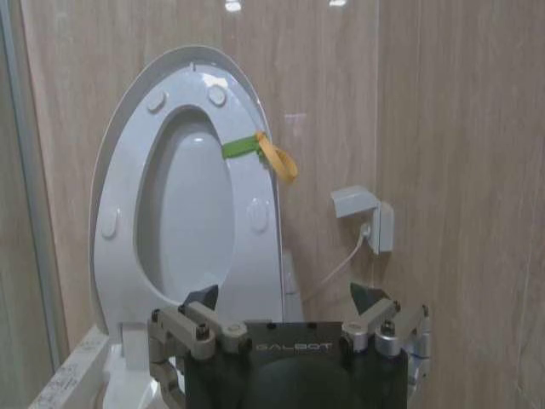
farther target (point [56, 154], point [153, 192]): point [56, 154]
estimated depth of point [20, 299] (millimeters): 838
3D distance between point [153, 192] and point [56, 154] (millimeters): 549
